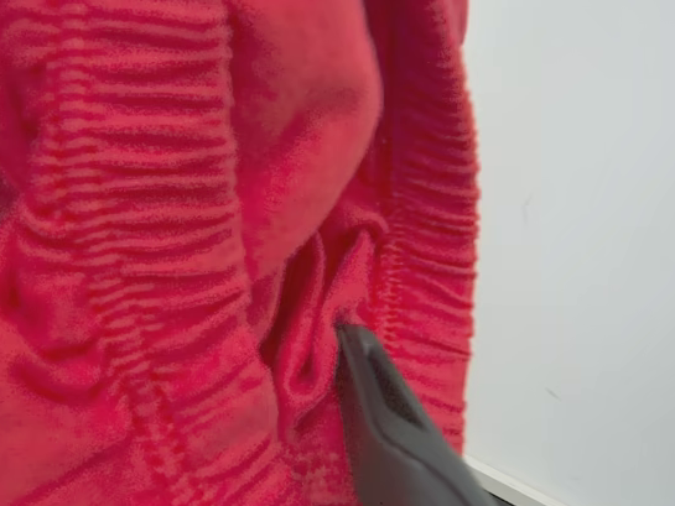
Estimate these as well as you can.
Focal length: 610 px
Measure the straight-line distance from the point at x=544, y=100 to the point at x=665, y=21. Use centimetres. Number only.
10.6
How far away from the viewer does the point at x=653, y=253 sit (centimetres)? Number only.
59.4
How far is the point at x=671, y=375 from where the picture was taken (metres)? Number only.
0.617
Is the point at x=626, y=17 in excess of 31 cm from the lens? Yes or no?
Yes.
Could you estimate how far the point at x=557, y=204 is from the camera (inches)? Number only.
24.6
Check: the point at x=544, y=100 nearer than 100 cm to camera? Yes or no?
Yes.
